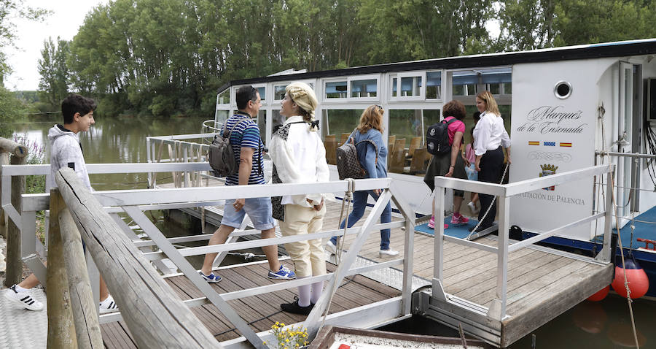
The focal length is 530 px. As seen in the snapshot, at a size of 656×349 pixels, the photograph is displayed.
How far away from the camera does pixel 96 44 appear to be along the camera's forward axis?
66438 millimetres

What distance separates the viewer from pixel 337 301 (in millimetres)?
4211

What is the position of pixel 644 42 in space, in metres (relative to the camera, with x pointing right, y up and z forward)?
(3.20, 1.33, 5.30)

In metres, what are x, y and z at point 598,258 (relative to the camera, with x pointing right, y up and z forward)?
(2.81, -0.88, 5.46)

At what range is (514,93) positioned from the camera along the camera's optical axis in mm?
6465

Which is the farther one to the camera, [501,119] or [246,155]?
[501,119]

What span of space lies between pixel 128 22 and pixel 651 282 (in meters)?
64.6

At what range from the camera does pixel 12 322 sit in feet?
11.9

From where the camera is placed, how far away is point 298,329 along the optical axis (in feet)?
11.2

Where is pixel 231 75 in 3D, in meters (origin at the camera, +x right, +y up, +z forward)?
(-9.34, 9.55, 50.78)

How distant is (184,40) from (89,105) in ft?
178

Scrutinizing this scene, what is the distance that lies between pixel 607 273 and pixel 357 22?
42734mm

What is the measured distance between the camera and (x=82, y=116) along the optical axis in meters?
3.62

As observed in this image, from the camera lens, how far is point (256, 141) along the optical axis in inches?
161

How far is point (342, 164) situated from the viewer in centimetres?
539

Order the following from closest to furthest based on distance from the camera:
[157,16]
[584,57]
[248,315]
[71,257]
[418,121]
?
[71,257]
[248,315]
[584,57]
[418,121]
[157,16]

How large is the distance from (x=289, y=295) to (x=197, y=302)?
1.25 m

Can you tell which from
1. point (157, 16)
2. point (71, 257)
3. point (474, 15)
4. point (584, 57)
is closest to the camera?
point (71, 257)

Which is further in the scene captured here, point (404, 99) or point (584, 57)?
point (404, 99)

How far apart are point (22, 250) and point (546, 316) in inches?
153

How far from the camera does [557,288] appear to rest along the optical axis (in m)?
4.66

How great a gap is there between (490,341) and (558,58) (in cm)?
353

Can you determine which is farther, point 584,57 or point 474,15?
point 474,15
